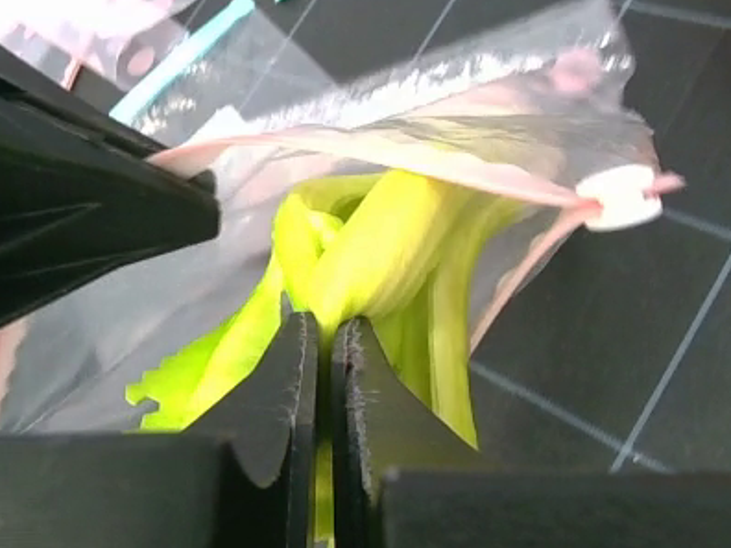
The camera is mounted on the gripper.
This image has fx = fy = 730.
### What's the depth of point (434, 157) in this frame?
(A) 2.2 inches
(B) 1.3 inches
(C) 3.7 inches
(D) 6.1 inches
(D)

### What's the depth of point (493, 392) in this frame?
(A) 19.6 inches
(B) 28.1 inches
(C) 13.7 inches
(C)

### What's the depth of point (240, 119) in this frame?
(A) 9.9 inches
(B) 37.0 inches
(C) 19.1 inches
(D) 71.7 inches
(C)

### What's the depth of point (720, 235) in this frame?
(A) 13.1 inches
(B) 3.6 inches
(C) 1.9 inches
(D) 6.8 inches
(A)

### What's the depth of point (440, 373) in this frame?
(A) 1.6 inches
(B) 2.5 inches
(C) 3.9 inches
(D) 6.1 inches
(D)

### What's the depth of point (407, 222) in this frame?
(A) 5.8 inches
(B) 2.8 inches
(A)

